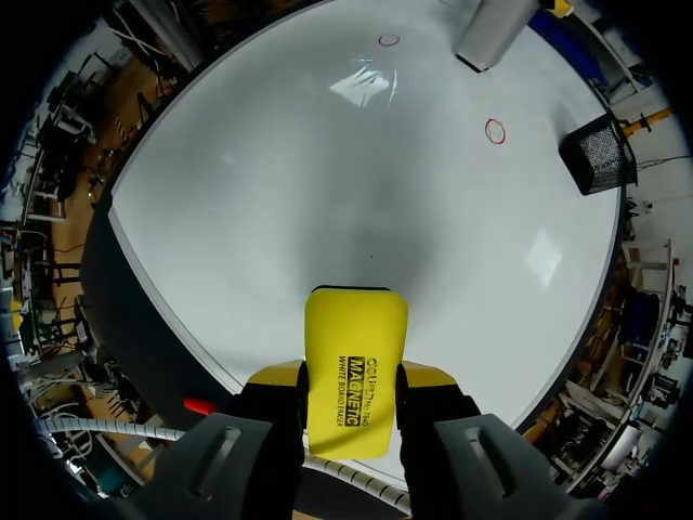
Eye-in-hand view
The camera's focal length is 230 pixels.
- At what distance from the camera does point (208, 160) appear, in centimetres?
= 16.4
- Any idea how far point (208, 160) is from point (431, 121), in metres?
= 0.206
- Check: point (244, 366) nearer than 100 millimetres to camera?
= No.
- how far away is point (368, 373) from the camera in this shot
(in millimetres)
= 92
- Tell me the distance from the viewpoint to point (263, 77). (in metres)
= 0.163
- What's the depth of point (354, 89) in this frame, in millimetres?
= 165
